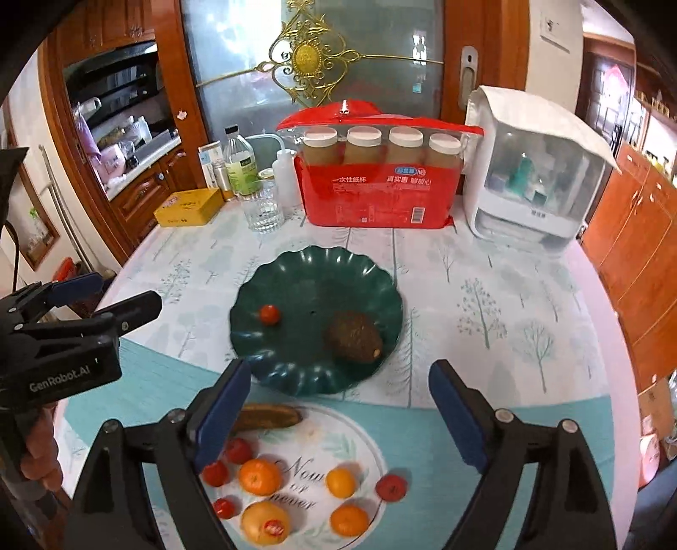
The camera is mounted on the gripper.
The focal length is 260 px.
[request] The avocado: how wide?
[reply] 6.8 centimeters
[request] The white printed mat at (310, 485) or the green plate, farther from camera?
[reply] the green plate
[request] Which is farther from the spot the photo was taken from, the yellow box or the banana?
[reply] the yellow box
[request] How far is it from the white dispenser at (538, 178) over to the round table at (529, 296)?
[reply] 21.5 centimeters
